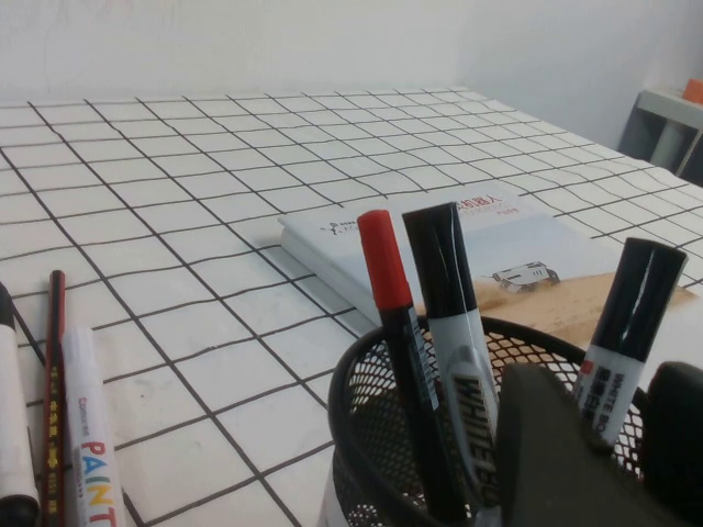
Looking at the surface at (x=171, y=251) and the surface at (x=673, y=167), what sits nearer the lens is the surface at (x=171, y=251).
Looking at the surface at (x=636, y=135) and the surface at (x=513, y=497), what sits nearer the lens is the surface at (x=513, y=497).
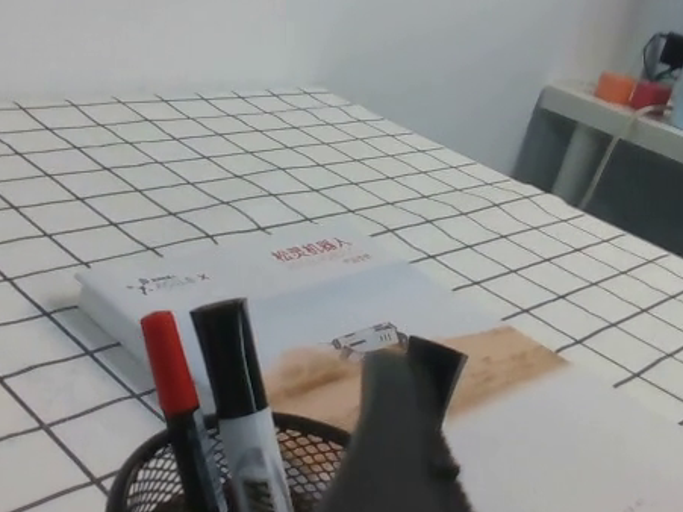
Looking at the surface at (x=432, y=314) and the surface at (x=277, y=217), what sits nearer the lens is the surface at (x=432, y=314).
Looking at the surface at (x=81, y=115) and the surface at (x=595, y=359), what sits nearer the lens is the surface at (x=595, y=359).
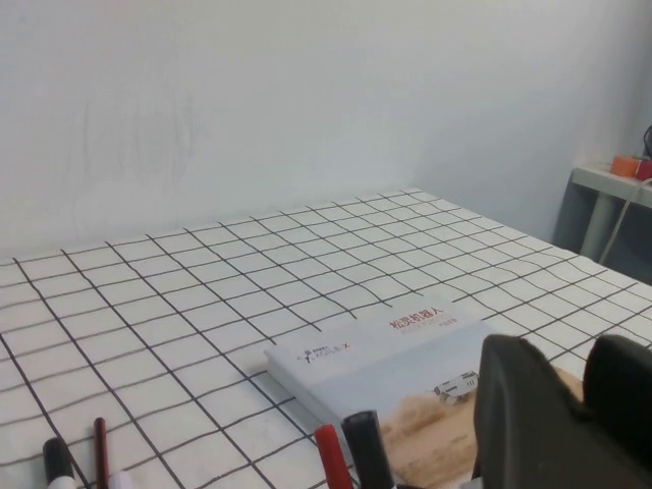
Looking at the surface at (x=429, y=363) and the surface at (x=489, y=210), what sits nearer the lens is the surface at (x=429, y=363).
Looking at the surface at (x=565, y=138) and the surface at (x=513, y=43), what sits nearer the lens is the surface at (x=513, y=43).
